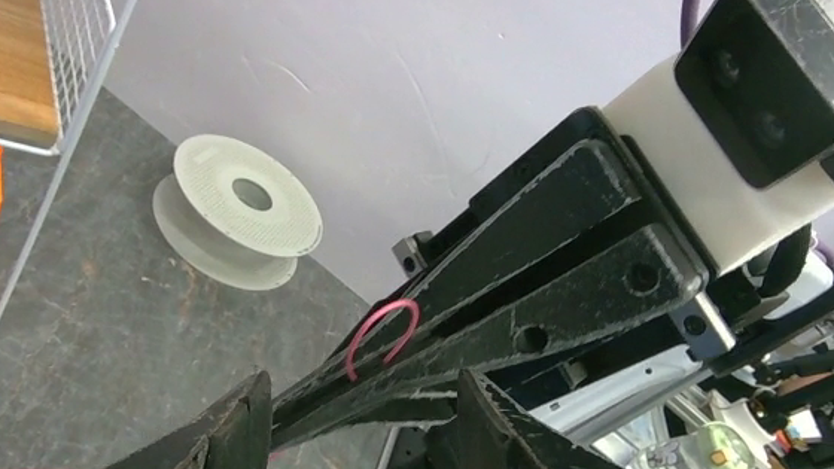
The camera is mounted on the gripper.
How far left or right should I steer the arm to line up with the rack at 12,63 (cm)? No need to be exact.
left: 19 cm
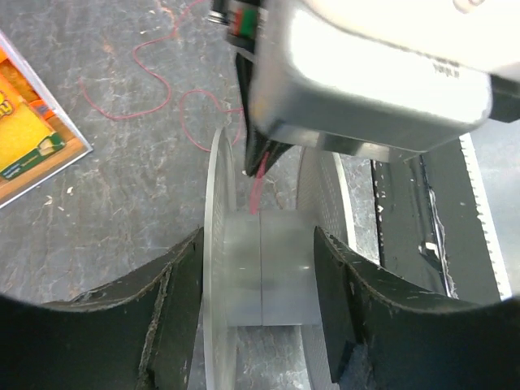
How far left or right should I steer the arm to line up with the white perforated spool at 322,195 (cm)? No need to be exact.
right: 4 cm
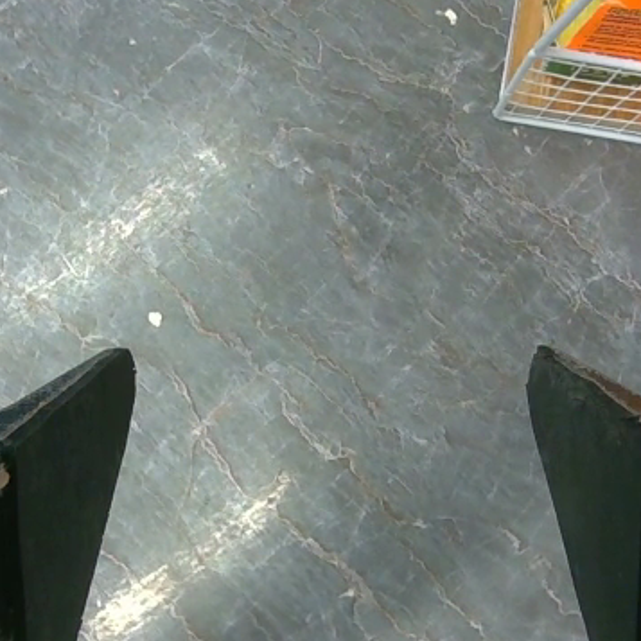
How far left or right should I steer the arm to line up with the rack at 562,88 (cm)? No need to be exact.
right: 10 cm
